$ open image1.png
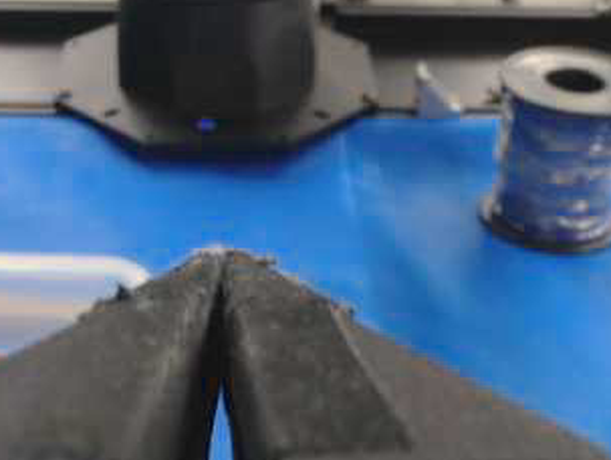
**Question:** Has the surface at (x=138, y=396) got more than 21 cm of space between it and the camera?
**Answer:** No.

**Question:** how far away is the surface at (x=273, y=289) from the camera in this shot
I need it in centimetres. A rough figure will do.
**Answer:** The range from the camera to the surface at (x=273, y=289) is 14 cm.

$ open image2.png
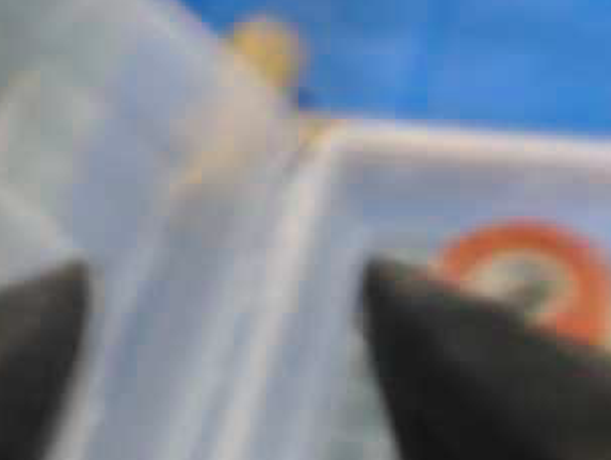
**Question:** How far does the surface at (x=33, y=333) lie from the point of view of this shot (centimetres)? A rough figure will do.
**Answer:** From the viewpoint of this photo, the surface at (x=33, y=333) is 14 cm away.

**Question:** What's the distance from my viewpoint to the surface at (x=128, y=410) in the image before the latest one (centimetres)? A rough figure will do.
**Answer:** The z-distance from the camera to the surface at (x=128, y=410) in the image before the latest one is 10 cm.

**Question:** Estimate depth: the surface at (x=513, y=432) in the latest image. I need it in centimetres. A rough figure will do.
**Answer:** The surface at (x=513, y=432) in the latest image sits 10 cm from the camera.

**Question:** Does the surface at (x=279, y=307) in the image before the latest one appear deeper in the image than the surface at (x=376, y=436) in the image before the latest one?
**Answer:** Yes.

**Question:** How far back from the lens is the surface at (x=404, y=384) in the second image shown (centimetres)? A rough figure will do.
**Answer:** From the lens, the surface at (x=404, y=384) in the second image shown is about 15 cm away.

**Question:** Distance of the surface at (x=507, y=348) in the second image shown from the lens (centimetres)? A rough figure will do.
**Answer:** Seen from the camera, the surface at (x=507, y=348) in the second image shown lies at a depth of 12 cm.

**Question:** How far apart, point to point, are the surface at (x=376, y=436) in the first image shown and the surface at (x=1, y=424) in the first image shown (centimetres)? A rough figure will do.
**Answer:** The surface at (x=376, y=436) in the first image shown and the surface at (x=1, y=424) in the first image shown sit about 3 cm from each other.

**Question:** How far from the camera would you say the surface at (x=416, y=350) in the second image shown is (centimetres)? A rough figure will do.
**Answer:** The depth of the surface at (x=416, y=350) in the second image shown is 14 cm.

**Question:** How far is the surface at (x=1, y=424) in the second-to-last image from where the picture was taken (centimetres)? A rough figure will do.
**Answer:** From where the picture was taken, the surface at (x=1, y=424) in the second-to-last image is about 10 cm away.

